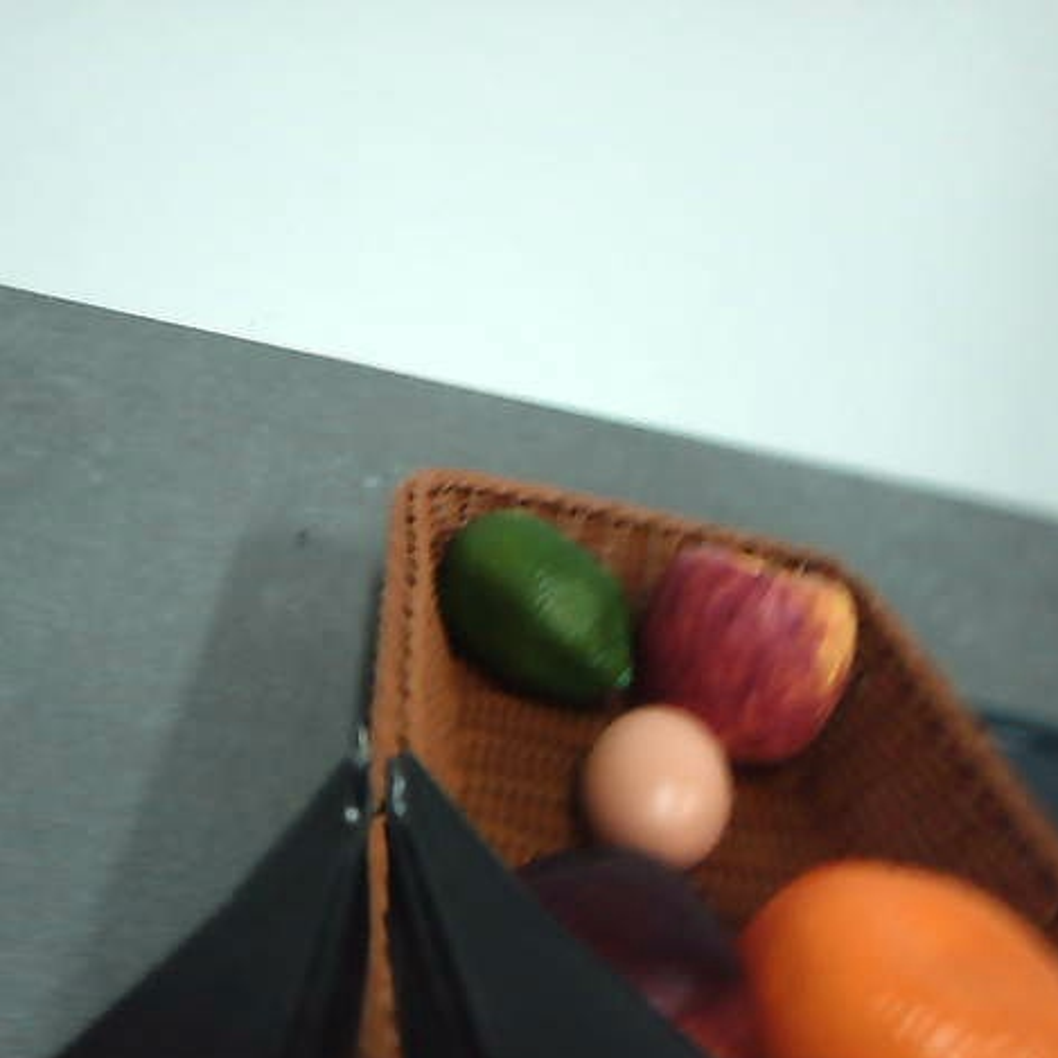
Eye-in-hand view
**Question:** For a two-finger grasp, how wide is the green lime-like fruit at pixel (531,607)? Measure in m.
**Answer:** I'd put it at 0.057 m.

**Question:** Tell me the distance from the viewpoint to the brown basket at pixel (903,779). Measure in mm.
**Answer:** The camera is 337 mm from the brown basket at pixel (903,779).

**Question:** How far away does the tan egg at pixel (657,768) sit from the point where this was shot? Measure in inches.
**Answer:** I'd say 11.9 in.

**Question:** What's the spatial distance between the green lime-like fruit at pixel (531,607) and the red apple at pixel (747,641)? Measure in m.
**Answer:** Estimated: 0.073 m.

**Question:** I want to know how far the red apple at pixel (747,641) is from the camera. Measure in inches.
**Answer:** Around 13.5 in.

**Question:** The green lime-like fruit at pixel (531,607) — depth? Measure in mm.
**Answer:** The camera is 363 mm from the green lime-like fruit at pixel (531,607).

